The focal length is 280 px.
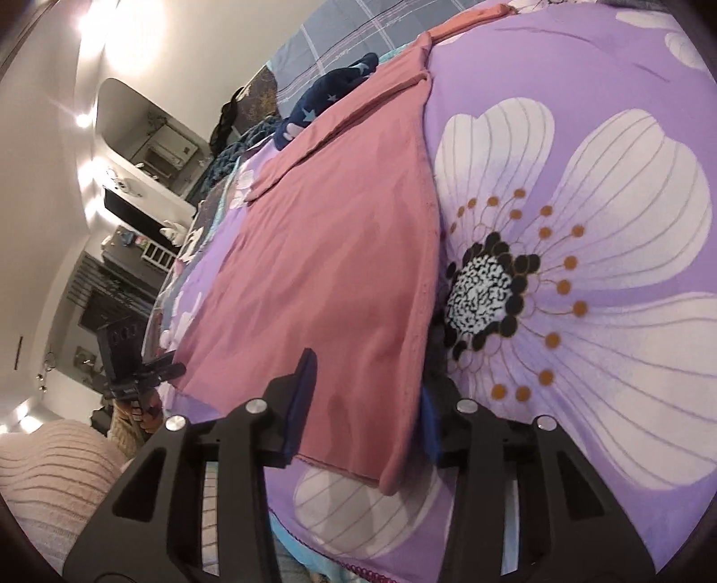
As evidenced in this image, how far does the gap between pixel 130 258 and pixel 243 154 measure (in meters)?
4.111

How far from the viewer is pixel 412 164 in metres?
0.182

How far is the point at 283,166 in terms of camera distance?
0.471 metres

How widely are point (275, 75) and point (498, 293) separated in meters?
1.450

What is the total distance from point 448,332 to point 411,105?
0.219 metres

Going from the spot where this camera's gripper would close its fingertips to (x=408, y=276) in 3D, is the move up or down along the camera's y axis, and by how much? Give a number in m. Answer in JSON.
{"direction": "up", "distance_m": 0.041}

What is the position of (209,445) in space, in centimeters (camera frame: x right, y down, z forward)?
(-4.3, 4.6, 6.1)

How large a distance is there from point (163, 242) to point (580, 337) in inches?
181.58

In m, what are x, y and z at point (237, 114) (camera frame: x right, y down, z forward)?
(-0.717, -1.003, 1.283)

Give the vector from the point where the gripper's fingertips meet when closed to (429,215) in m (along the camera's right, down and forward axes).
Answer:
(0.039, -0.076, 0.020)

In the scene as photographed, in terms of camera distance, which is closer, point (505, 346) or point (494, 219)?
point (505, 346)

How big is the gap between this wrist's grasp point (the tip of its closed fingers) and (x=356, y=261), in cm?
6.9

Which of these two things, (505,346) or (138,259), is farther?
(138,259)

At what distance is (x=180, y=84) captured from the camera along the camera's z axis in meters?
1.252

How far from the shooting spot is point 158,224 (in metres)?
3.123

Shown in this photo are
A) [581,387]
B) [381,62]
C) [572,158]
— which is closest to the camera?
[581,387]

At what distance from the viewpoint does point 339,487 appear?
0.349ft

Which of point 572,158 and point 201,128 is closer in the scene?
point 572,158

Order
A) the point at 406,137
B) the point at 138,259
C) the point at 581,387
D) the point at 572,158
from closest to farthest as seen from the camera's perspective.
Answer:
the point at 581,387 → the point at 572,158 → the point at 406,137 → the point at 138,259

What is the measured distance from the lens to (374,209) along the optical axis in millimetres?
193

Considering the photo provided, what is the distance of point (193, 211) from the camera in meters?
2.796

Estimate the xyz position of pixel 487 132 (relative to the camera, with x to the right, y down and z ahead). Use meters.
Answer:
(0.079, -0.094, 0.138)

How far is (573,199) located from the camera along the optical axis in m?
0.089

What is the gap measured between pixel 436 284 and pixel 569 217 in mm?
70

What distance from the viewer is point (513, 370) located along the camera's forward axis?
90 millimetres

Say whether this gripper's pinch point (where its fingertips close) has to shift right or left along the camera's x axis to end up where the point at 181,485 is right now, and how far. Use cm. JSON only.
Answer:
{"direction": "left", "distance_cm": 4.5}

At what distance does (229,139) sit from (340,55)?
37.95 inches
